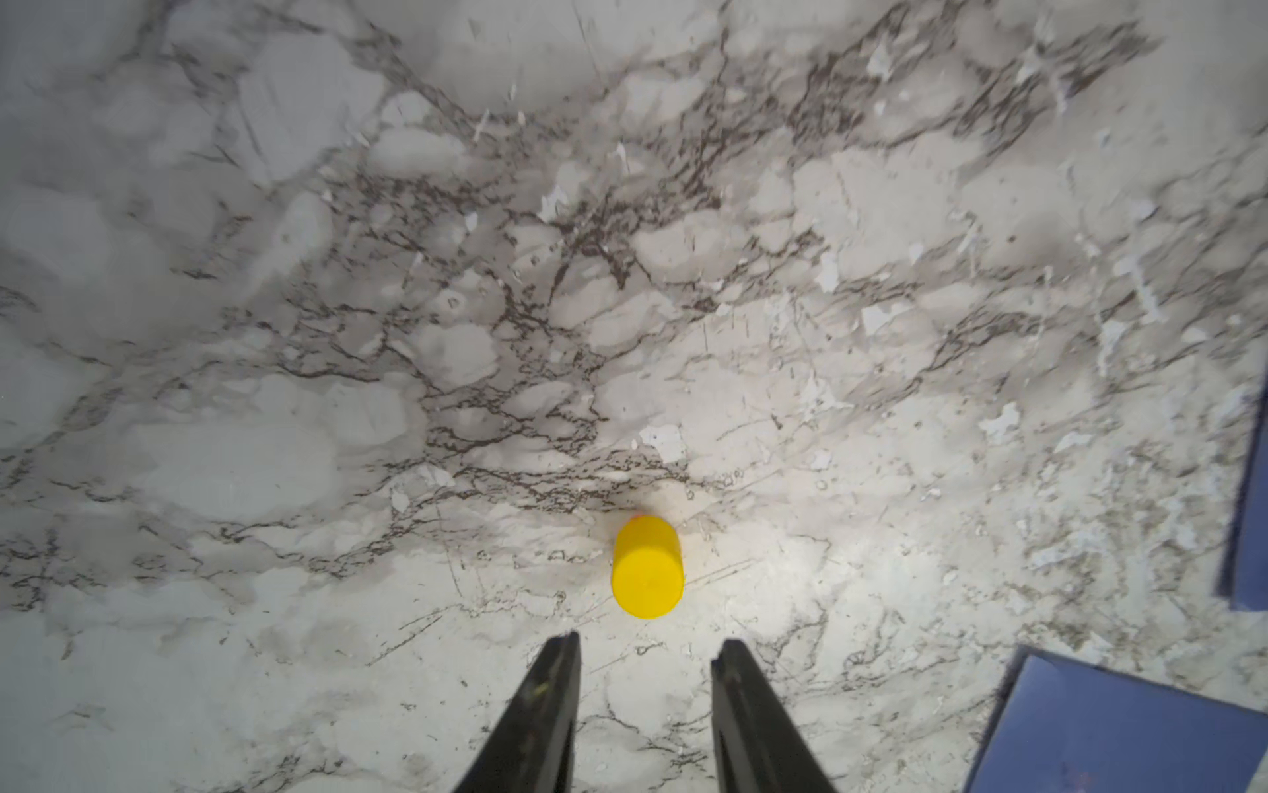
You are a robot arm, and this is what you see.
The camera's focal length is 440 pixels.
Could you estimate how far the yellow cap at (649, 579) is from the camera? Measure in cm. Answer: 15.1
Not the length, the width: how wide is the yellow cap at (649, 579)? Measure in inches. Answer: 0.9
